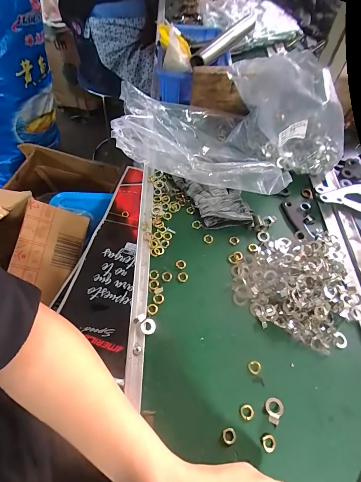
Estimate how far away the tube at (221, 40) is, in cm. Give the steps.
Edges: (192, 66), (255, 19)
Physical span ~ 14.6 cm
Apparent span = sqrt((255 - 192)**2 + (66 - 19)**2) = 79 px
Focal length ~ 270 px
Distance = focal length * physical span / apparent span = 270 * 14.6 / 79 = 49.9 cm
